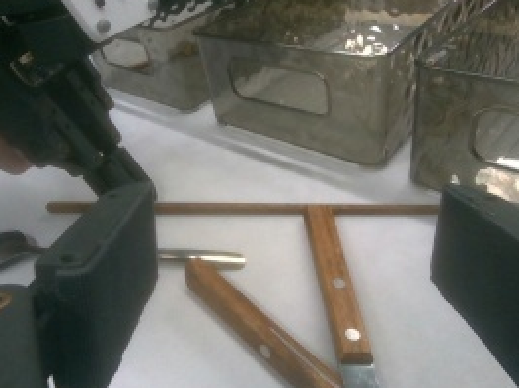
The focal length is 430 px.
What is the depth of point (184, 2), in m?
0.515
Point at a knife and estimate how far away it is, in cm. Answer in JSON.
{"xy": [312, 379], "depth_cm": 15.9}
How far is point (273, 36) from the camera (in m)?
0.391
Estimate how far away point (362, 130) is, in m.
0.262
